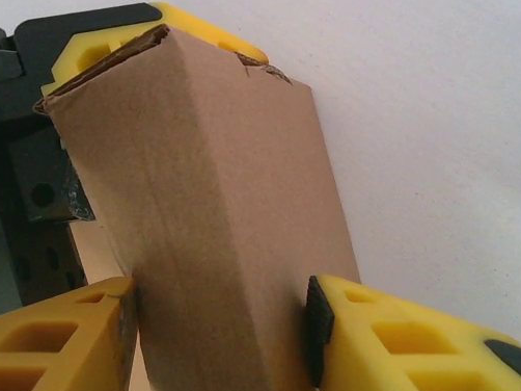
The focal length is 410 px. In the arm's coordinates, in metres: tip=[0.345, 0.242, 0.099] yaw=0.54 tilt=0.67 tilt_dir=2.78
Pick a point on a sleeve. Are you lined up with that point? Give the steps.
Sleeve: at (219, 210)
Spot straight below the gripper: (225, 302)
Gap right in the picture ≈ 0.007 m
Gap up in the picture ≈ 0.023 m
Picture right, in the arm's axes = (cos(yaw), sin(yaw)) = (cos(0.54), sin(0.54)) = (0.858, 0.514)
Picture up, in the arm's axes = (-sin(yaw), cos(yaw)) = (-0.514, 0.858)
Move = gap right · picture right + gap up · picture up = 0.007 · (0.858, 0.514) + 0.023 · (-0.514, 0.858) = (-0.006, 0.023) m
Goal = tip + move = (0.345, 0.242) + (-0.006, 0.023) = (0.339, 0.265) m
Length of the move = √((-0.006)² + 0.023²) = 0.024 m
Lined up (within 0.02 m)? 0.024 ≥ 0.02, so no
